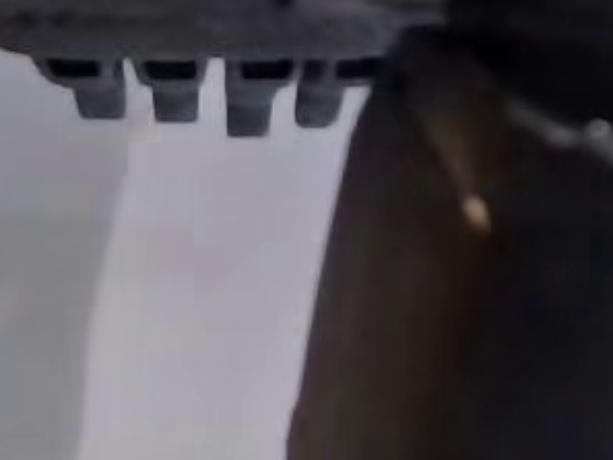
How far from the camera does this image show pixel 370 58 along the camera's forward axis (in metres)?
0.080

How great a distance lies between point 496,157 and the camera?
0.045 m

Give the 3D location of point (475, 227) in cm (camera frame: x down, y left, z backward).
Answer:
(0.0, -1.2, -4.5)

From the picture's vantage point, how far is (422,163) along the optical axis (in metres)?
0.050

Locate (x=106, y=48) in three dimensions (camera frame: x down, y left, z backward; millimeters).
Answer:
(-22, 24, -69)

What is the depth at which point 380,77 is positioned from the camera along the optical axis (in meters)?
0.061

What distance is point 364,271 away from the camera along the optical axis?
0.055m

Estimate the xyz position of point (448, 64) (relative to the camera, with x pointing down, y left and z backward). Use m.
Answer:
(-0.013, -0.011, -0.051)

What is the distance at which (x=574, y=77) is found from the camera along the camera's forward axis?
4.7cm

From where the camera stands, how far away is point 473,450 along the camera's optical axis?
1.99 inches

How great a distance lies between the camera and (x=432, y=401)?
0.051m

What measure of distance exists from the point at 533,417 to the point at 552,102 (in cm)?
2.2

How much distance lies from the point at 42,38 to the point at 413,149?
44 millimetres

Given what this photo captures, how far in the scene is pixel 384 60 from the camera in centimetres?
6.0

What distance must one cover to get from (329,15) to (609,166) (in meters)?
0.028
